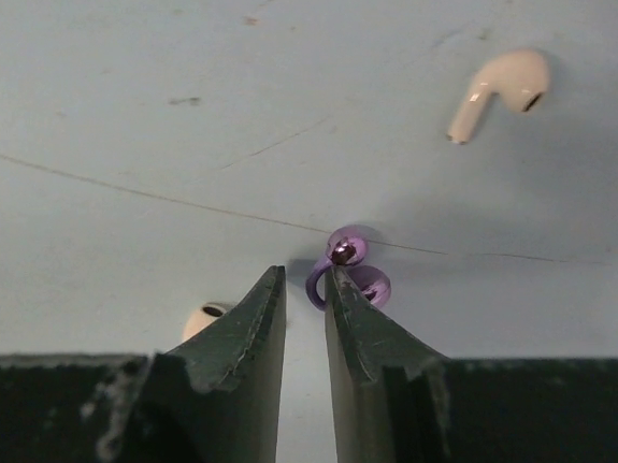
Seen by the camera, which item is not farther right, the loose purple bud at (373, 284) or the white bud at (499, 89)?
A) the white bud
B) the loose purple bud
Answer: B)
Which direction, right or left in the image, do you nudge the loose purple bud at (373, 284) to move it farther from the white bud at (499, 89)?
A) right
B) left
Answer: B)
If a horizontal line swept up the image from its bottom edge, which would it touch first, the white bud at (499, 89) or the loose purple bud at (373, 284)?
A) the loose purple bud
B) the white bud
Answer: A)
